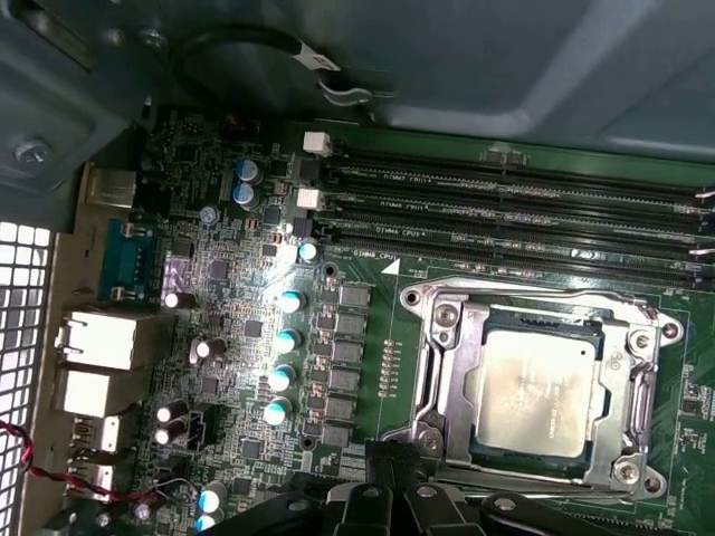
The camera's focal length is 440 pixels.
depth from camera for point (448,250)
In m, please.
=> 0.166 m
I need to know if the thin metal lever rod at (559,481) is closer than 0.07 m to the camera.
=> No
Between point (448,250) and the cpu cover at (441,370), what's the distance, in m?
=> 0.044 m
Looking at this photo, what's the depth of the cpu cover at (441,370), in m?
=> 0.161 m
Work out how far point (585,495) is from the camera's viewpoint. In m, please.
=> 0.158 m
